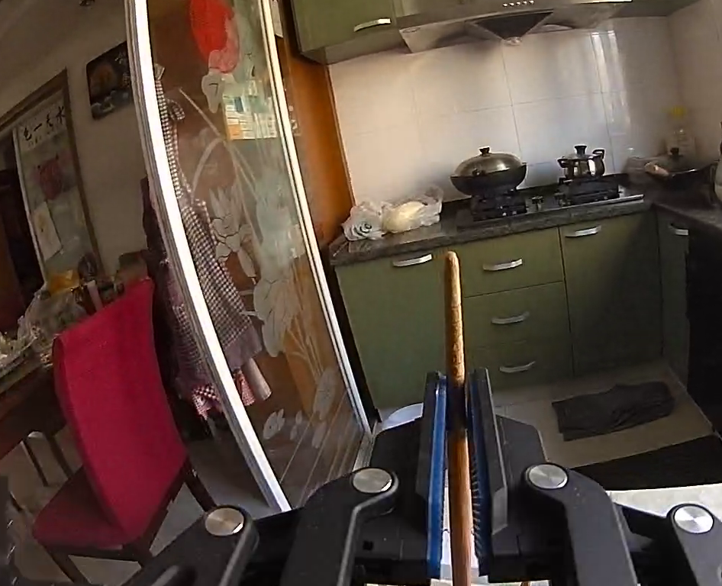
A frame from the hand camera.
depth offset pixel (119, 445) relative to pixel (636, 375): -0.68 m
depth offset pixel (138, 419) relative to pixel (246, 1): -0.21 m
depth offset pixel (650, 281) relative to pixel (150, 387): 0.35 m
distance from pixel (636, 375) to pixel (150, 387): 1.83 m
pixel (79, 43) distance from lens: 2.33 m
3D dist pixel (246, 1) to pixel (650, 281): 1.83 m
